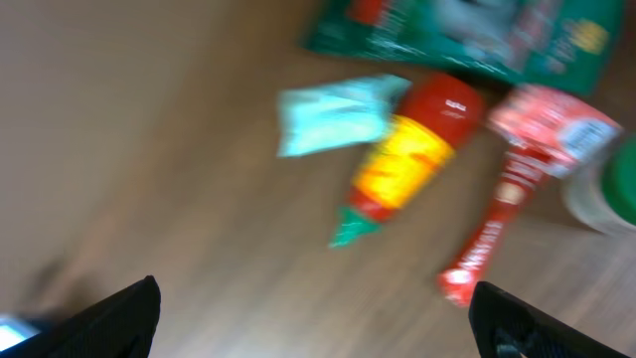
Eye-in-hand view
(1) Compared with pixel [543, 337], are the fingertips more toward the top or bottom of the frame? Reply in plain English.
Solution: The fingertips are nearer the top of the frame than pixel [543, 337].
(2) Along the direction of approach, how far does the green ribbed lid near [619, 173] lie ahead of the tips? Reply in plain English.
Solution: In the pointing direction, the distance still to close between the jaws and the green ribbed lid near [619, 173] is 109 mm.
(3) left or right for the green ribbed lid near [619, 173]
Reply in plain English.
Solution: To reach the green ribbed lid near [619, 173], the hand has to go right.
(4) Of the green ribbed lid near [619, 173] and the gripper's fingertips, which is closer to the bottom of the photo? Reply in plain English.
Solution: The gripper's fingertips are nearer the bottom of the photo than the green ribbed lid near [619, 173].
